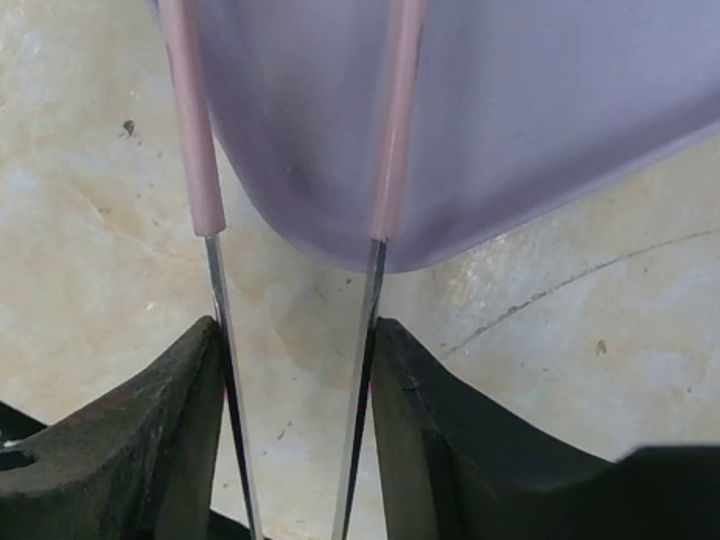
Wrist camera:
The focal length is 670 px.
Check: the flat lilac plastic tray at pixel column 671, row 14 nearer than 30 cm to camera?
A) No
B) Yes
B
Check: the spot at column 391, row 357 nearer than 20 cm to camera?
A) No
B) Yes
B
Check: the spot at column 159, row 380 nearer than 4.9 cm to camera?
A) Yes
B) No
B
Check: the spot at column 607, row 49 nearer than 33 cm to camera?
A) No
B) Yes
B
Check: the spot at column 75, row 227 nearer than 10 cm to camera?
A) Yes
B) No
B
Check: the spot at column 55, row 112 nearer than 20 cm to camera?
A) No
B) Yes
B
